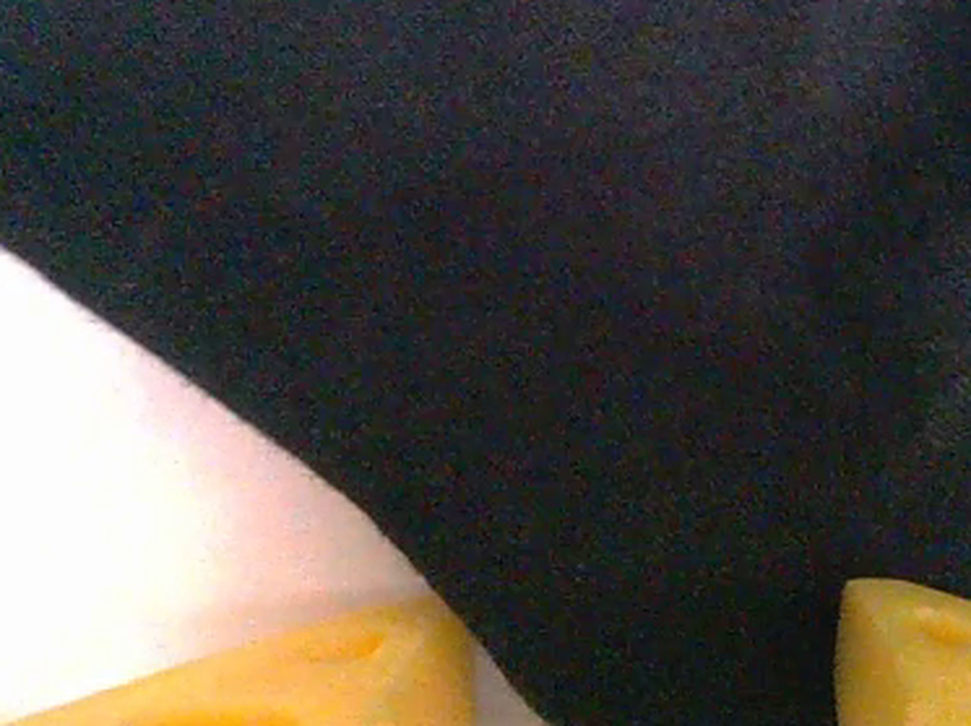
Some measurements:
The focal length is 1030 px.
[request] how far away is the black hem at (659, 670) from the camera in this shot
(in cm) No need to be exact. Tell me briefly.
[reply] The black hem at (659, 670) sits 9 cm from the camera.
